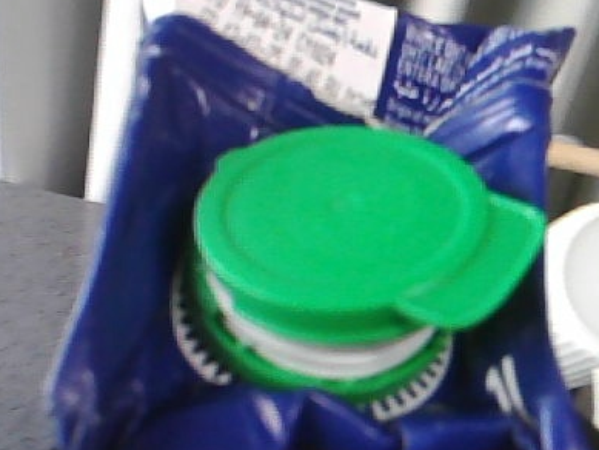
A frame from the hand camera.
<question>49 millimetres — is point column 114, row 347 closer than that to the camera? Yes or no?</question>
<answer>No</answer>
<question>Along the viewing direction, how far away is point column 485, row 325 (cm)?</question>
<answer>7.7 centimetres</answer>
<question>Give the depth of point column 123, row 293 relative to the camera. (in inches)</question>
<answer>2.7 inches</answer>
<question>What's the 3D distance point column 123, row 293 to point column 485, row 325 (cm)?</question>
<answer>3.6 centimetres</answer>
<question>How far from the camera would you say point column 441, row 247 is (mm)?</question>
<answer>68 millimetres</answer>
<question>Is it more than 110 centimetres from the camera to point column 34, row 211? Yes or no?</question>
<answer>No</answer>
